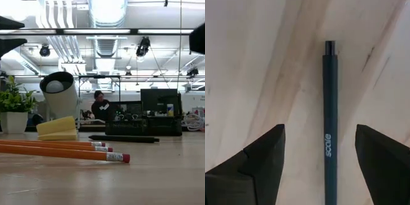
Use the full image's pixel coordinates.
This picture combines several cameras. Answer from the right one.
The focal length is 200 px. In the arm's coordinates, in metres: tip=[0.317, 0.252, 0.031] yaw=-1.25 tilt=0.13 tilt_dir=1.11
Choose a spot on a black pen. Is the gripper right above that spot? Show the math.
Black pen: pixel (330, 122)
Going straight down, the gripper lands at: (324, 113)
Gap right in the picture ≈ 0.004 m
Gap up in the picture ≈ -0.007 m
Picture right, in the arm's axes = (cos(yaw), sin(yaw)) = (cos(-1.25), sin(-1.25)) = (0.315, -0.949)
Picture up, in the arm's axes = (-sin(yaw), cos(yaw)) = (0.949, 0.315)
Move = gap right × picture right + gap up × picture up = 0.004 × (0.315, -0.949) + (-0.007) × (0.949, 0.315) = (-0.005, -0.006) m
Goal = tip + move = (0.317, 0.252) + (-0.005, -0.006) = (0.312, 0.246) m
Length of the move = √((-0.005)² + (-0.006)²) = 0.008 m
Lined up (within 0.02 m)? 0.008 < 0.02, so yes
